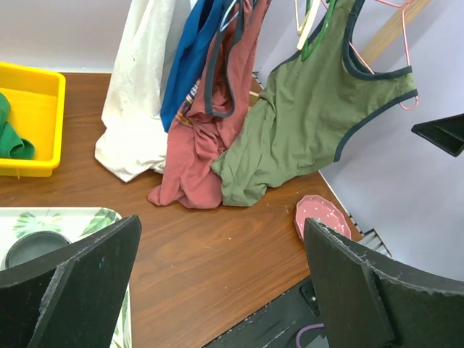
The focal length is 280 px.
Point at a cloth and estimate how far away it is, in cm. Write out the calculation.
Position in the image: (317, 99)
Opposite edges: (270, 74), (339, 157)
Apparent size = √((339 − 270)² + (157 − 74)²) = 108 px
Real size ≈ 30.0 cm
Distance from the camera = focal length × real size / apparent size = 280 × 30.0 / 108 = 77.8 cm
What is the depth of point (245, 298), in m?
0.593
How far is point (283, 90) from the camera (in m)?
0.773
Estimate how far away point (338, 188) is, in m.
0.977
